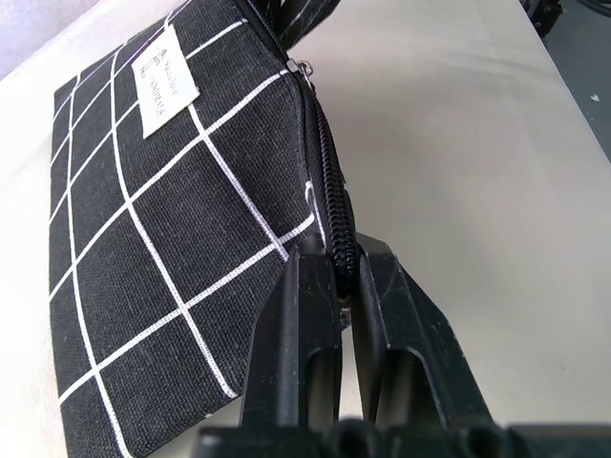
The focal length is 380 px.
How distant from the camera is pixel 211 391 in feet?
0.376

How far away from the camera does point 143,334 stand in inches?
5.10

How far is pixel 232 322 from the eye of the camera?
0.115 meters

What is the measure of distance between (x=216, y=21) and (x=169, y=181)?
72 millimetres

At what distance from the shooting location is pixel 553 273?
181mm

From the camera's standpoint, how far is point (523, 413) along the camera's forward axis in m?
0.139

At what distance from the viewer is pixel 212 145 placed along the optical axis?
0.441 ft

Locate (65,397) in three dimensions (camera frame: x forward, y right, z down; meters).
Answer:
(0.144, -0.093, 0.065)

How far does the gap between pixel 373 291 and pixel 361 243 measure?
1.8 cm

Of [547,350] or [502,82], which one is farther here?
[502,82]

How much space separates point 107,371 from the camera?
0.437 ft

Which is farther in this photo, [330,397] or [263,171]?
[263,171]

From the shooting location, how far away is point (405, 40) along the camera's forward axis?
1.028 ft

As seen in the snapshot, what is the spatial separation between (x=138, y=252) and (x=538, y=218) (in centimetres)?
20.0

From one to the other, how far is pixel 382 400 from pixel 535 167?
22.1 cm

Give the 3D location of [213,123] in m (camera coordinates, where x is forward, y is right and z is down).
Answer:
(0.137, -0.034, -0.039)

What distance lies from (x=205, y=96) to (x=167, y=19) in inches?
2.73

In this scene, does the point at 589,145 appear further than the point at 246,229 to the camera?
Yes

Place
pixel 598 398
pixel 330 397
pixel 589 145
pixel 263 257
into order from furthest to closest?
pixel 589 145
pixel 598 398
pixel 263 257
pixel 330 397

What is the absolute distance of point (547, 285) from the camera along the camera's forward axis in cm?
17.7

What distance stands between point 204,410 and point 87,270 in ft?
0.269

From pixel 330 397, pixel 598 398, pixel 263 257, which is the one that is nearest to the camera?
pixel 330 397

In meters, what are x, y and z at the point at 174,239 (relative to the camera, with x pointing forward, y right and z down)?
(0.133, -0.046, 0.003)
